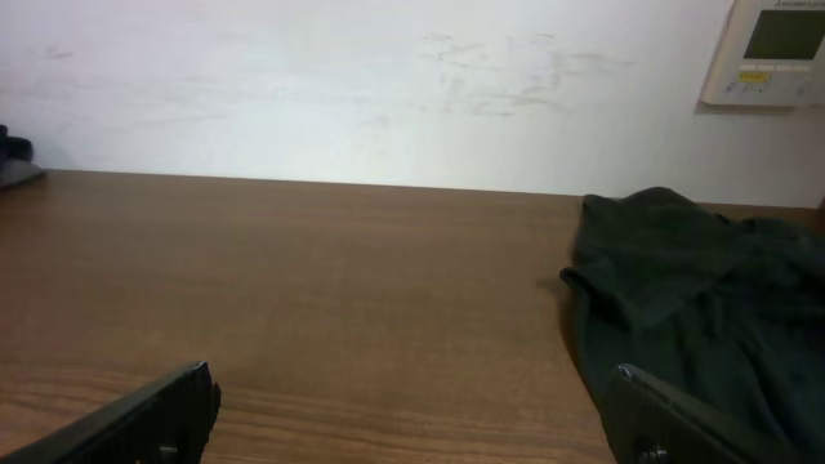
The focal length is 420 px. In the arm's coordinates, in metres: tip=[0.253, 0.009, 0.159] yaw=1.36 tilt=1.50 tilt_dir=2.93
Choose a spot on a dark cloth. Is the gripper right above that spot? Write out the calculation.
Dark cloth: pixel (698, 284)
Spot straight below the gripper: below the picture
Error right in the picture ≈ 0.283 m
Error up in the picture ≈ 0.265 m
Picture right, in the arm's axes = (cos(yaw), sin(yaw)) = (cos(1.36), sin(1.36)) = (0.209, 0.978)
Picture up, in the arm's axes = (-sin(yaw), cos(yaw)) = (-0.978, 0.209)
Move = error right · picture right + error up · picture up = 0.283 · (0.209, 0.978) + 0.265 · (-0.978, 0.209) = (-0.200, 0.332) m
New position = tip + move = (0.253, 0.009) + (-0.200, 0.332) = (0.053, 0.341) m
Distance to move = √((-0.200)² + 0.332²) = 0.388 m
Lined up (within 0.02 m)? 0.388 ≥ 0.02, so no
